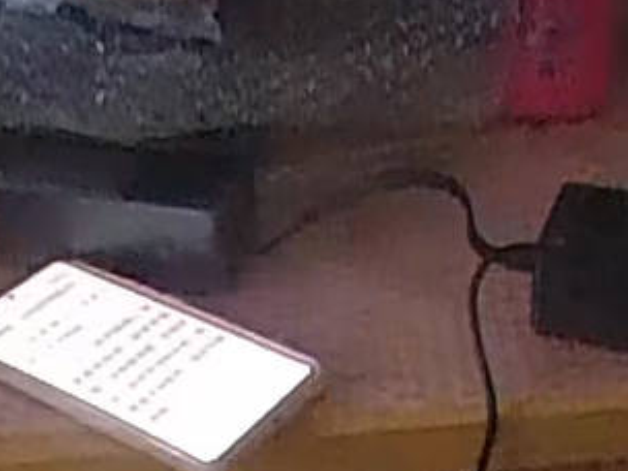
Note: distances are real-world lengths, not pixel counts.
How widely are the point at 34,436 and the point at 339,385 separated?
0.431 feet

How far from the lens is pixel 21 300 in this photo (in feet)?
2.086

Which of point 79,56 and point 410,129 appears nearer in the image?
point 79,56

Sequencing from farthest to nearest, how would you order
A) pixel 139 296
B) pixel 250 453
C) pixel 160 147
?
pixel 160 147 > pixel 139 296 > pixel 250 453

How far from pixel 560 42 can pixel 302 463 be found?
1.010 ft

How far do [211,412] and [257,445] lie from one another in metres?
0.025

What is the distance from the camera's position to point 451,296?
2.071 feet

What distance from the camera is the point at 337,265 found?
2.079ft

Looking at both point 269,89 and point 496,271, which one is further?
point 269,89

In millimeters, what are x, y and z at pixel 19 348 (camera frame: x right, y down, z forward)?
(-133, 51, 606)

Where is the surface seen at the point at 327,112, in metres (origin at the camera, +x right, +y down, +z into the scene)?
(0.007, -0.067, 0.708)

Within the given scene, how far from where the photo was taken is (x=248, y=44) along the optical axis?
26.41 inches

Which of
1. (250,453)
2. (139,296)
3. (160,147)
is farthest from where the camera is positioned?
(160,147)

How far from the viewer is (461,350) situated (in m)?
0.634

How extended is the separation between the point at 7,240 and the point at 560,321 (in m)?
0.277

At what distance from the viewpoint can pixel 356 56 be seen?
0.678 metres

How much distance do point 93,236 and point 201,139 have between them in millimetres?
81

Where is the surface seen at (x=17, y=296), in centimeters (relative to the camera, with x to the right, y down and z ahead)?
(-14.1, 2.9, 63.8)

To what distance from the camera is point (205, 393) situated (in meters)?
0.573

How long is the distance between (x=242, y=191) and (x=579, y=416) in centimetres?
25.3

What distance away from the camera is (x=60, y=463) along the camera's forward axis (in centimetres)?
56.2

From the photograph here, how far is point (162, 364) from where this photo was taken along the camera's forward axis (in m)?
0.589

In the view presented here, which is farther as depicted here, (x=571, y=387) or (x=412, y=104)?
(x=412, y=104)
